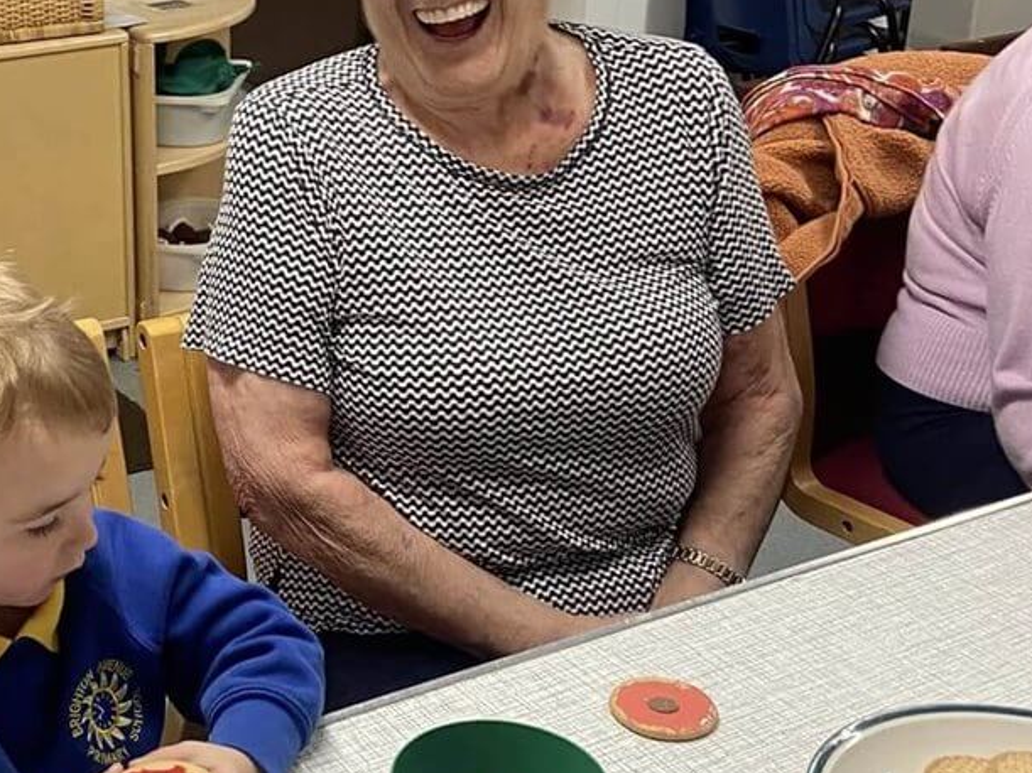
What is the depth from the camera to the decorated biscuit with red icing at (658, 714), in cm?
107.7
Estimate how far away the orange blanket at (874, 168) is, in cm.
184.3
